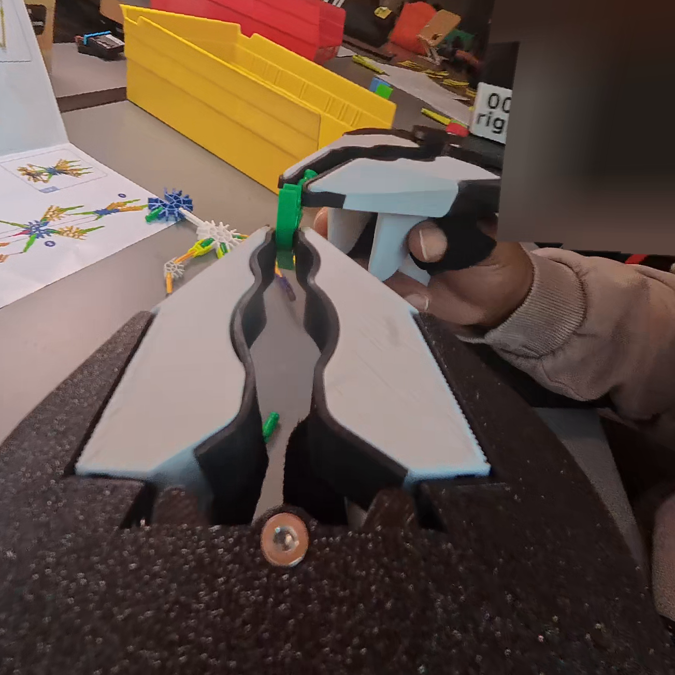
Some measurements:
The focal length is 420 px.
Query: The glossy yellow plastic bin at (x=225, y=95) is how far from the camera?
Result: The glossy yellow plastic bin at (x=225, y=95) sits about 0.393 metres away.
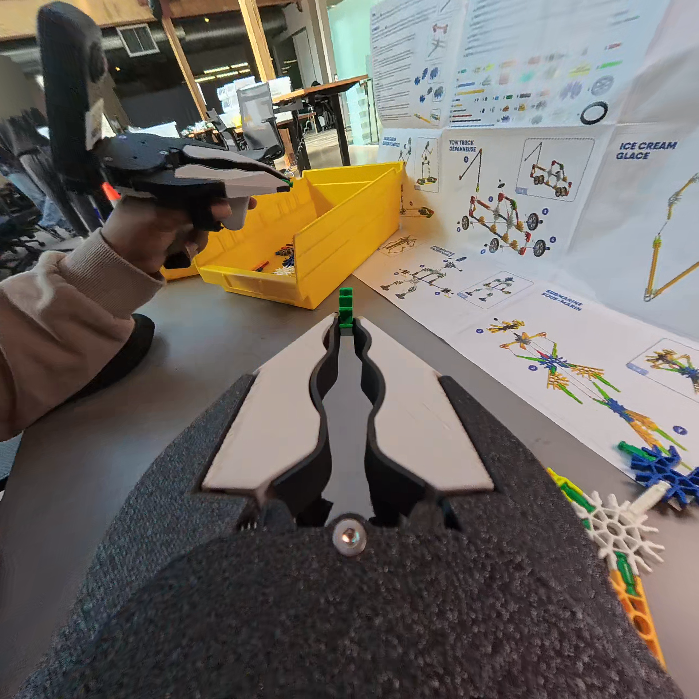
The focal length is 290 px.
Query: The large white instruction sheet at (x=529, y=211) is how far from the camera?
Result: The large white instruction sheet at (x=529, y=211) sits about 0.330 metres away.
